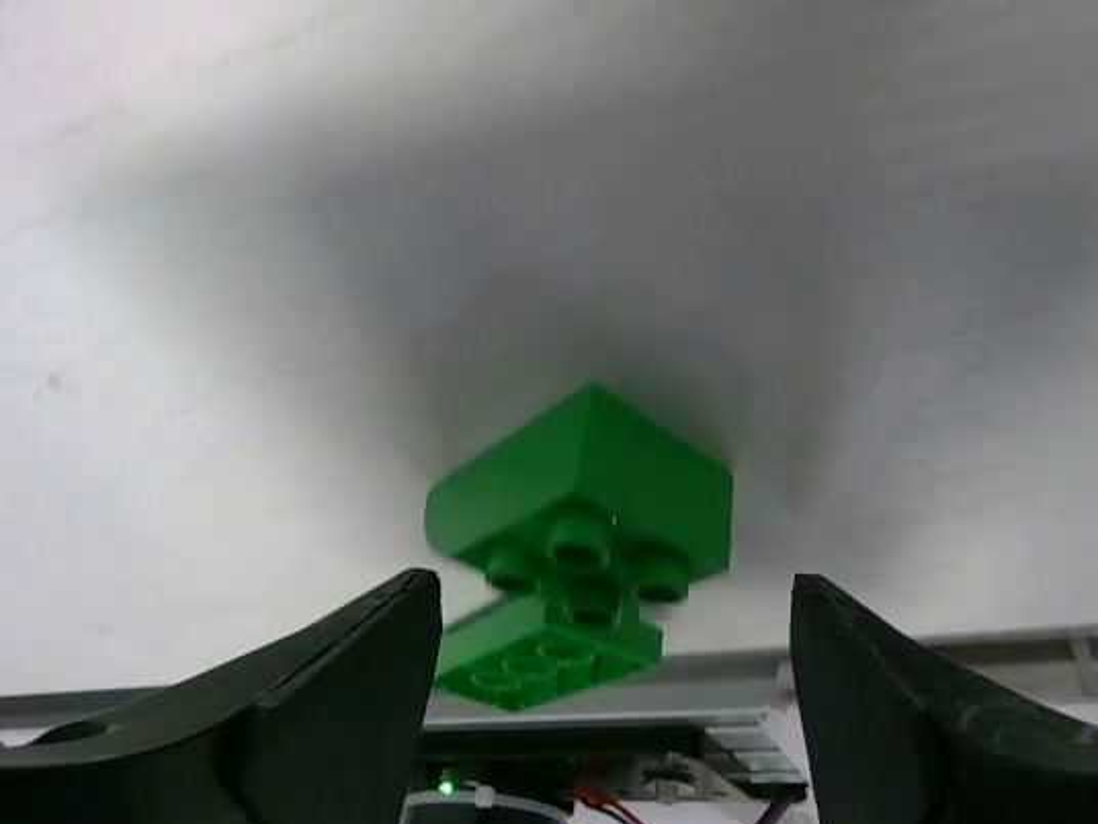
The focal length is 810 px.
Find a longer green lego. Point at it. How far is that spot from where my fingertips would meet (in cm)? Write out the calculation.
Where the fingertips would meet: pixel (611, 590), depth ≈ 14.9 cm
Longer green lego: pixel (595, 517), depth ≈ 11.5 cm
Forward = object depth - fingertip depth = 11.5 - 14.9 = -3.4 cm
Right of the fingertips ≈ -0.1 cm
Down from the fingertips ≈ -1.4 cm
Distance = sqrt(forward^2 + right^2 + down^2) = sqrt((-3.4)^2 + (-0.1)^2 + (-1.4)^2) = 3.7 cm
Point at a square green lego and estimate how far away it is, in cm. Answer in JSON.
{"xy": [517, 656], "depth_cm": 18.8}
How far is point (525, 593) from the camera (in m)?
0.129
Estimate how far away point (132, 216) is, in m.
0.099
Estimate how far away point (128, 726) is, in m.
0.077
